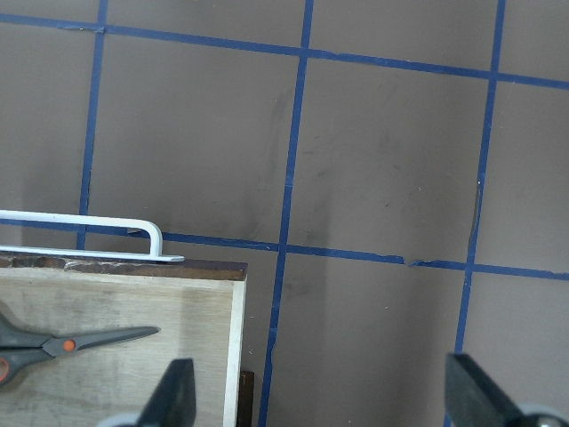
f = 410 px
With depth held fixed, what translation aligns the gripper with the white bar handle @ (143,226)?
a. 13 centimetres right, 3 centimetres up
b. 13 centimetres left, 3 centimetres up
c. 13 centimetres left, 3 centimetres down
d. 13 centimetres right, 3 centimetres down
b.

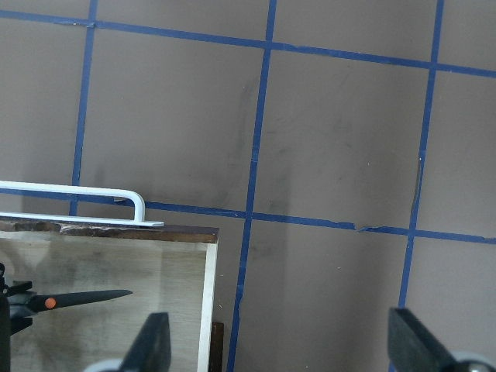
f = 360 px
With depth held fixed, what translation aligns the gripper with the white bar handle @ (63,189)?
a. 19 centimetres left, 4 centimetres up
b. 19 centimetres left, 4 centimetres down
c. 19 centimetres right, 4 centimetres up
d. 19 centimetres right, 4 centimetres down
a.

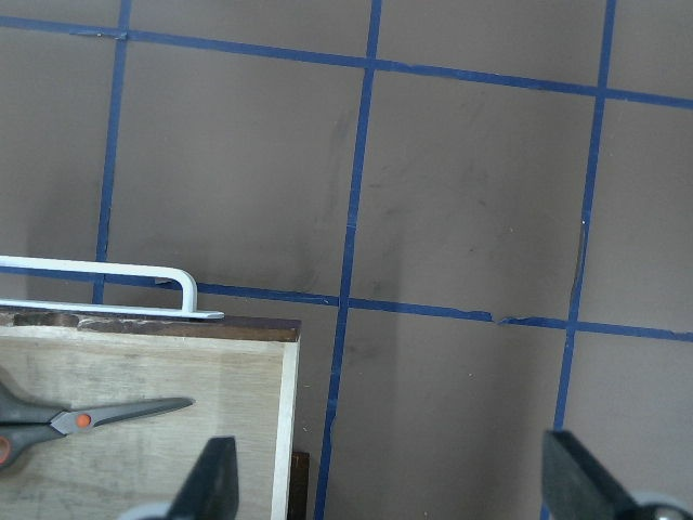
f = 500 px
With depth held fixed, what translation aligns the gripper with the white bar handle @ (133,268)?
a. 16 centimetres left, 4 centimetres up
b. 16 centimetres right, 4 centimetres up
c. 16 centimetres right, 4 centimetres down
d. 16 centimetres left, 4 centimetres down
a.

